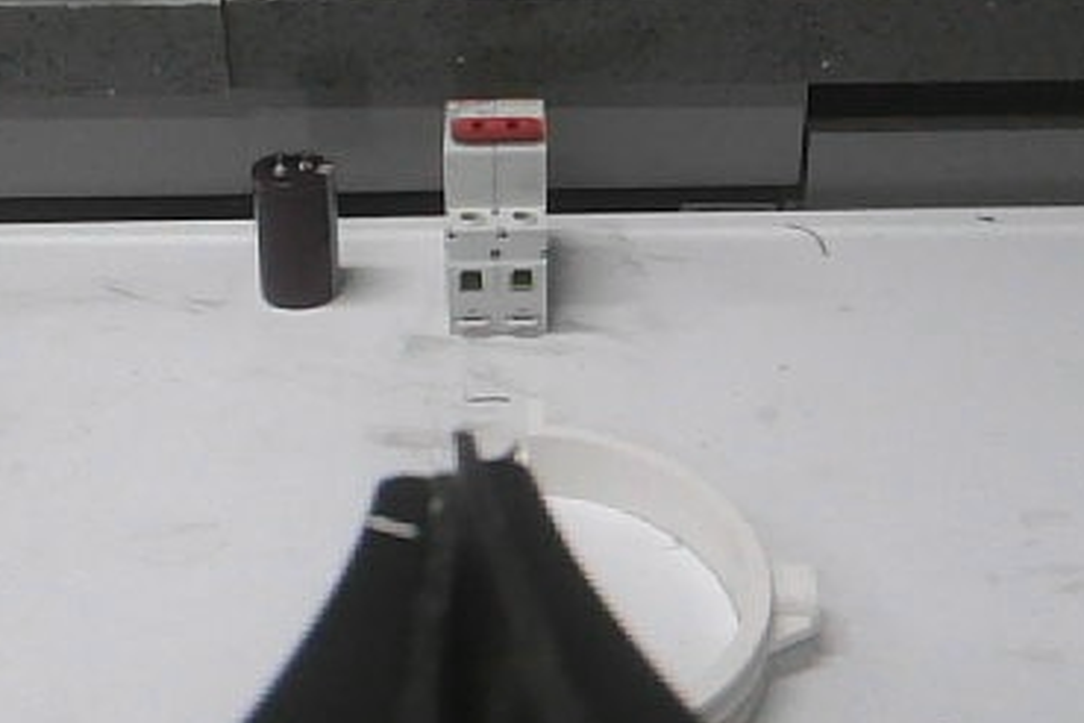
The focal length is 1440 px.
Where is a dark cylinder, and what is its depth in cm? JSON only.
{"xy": [295, 227], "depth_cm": 51.5}
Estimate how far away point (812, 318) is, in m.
0.509
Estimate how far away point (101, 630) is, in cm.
38.0
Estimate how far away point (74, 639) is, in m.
0.378
